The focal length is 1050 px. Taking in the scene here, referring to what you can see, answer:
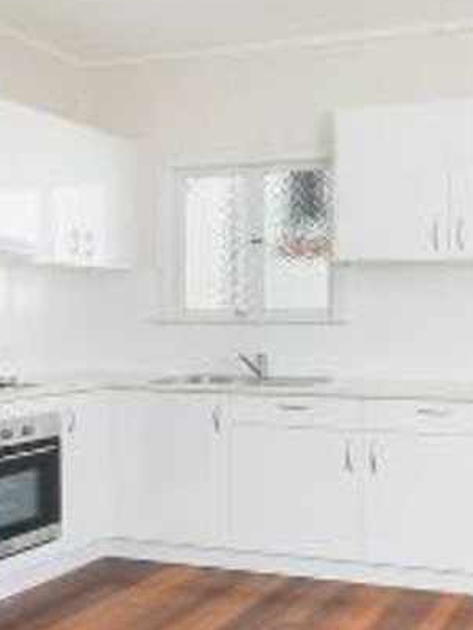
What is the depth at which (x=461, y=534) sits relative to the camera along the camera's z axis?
456 cm

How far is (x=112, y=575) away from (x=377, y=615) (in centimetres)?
132

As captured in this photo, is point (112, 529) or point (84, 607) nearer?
point (84, 607)

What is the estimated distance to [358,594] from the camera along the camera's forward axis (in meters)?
4.61

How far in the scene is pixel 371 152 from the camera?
5.06 meters

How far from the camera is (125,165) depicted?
5.77 m

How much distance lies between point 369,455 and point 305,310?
110cm

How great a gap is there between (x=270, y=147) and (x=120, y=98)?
99 cm

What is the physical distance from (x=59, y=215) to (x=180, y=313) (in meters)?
1.01

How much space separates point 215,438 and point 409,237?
52.0 inches

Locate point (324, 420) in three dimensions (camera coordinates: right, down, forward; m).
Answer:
(0.40, 0.48, 4.80)

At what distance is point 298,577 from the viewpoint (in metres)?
4.88

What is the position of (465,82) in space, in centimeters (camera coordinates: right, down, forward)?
(114, -115, 524)

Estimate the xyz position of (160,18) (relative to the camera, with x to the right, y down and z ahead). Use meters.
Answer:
(-0.37, -1.45, 5.14)

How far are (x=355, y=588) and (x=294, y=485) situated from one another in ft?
1.74

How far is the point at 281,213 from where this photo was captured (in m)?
5.67

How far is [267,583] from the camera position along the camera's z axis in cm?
479

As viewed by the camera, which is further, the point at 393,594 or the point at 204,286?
the point at 204,286

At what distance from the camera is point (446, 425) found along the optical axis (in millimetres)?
4578

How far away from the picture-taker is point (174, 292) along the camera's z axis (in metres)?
5.89

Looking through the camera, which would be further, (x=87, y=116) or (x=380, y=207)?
(x=87, y=116)
